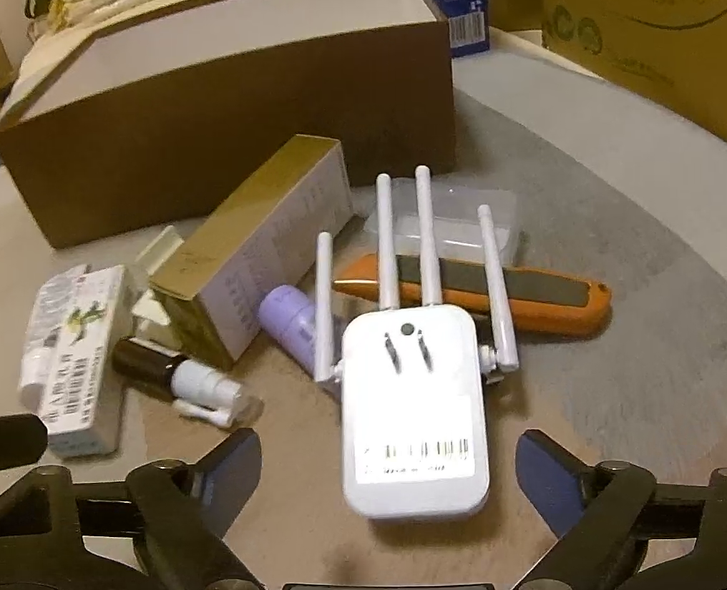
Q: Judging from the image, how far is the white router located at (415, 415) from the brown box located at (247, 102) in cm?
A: 23.4 cm.
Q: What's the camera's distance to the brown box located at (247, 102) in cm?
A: 32.9 cm.
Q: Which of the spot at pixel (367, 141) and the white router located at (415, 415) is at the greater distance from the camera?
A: The spot at pixel (367, 141).
